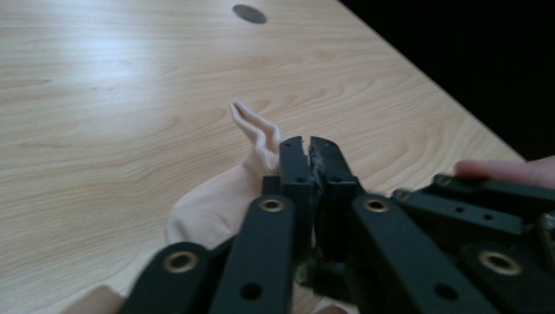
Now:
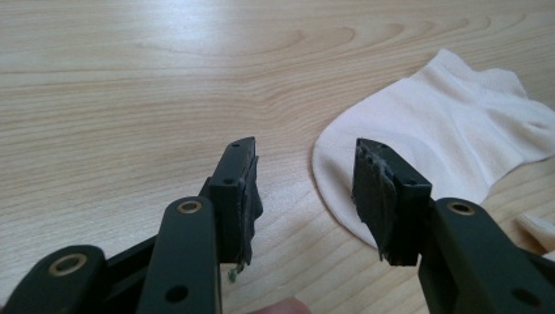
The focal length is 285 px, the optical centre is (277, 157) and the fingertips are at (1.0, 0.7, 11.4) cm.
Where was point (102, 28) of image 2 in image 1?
out of view
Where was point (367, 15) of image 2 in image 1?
[238, 95]
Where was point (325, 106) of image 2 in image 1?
[192, 178]
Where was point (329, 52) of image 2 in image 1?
[200, 131]
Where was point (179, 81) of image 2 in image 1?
[61, 172]
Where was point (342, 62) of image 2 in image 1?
[211, 138]
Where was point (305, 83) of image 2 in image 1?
[176, 160]
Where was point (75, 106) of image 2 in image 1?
out of view
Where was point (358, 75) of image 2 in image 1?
[224, 147]
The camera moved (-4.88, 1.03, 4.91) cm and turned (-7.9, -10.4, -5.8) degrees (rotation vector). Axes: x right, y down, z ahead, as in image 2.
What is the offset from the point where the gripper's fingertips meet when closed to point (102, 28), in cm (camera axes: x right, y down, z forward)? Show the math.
Match in image 1: out of view, so can't triangulate
Estimated depth ≈ 14.3 cm
Right of the camera ≈ -8.9 cm
Down from the camera ≈ -6.6 cm
Offset = (right, down, depth) − fingertips = (-8.9, -6.6, 14.3) − (1.0, 0.7, 11.4) = (-9.9, -7.3, 2.9) cm
Would the fingertips close on that exact spot? no
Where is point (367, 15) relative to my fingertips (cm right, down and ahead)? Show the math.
Match in image 1: (238, 95)
Lens distortion: small
With the camera's turn undone = (238, 95) rotated by (7.9, 10.4, 5.8) degrees = (298, 52)
Shift in x = 298 − 367 = -69 px
Pixels from centre = 298 − 277 = 21 px
Depth = (focal length × move right − pixels from centre × move ahead) ÷ shift = (285 × (-4.88) − 21 × 4.91) ÷ (-69) = (-1390.8 − 103.11) ÷ (-69) = -1493.91 ÷ (-69) = 21.7 cm
Right of the camera = (x − centre x) × depth ÷ focal length = (367 − 277) × 21.7 ÷ 285 = 6.9 cm
Down from the camera = (y − centre y) × depth ÷ focal length = (15 − 157) × 21.7 ÷ 285 = -10.8 cm
Offset = (right, down, depth) − fingertips = (6.9, -10.8, 21.7) − (1.0, 0.7, 11.4) = (5.9, -11.5, 10.3) cm
Would the fingertips close on that exact spot? no
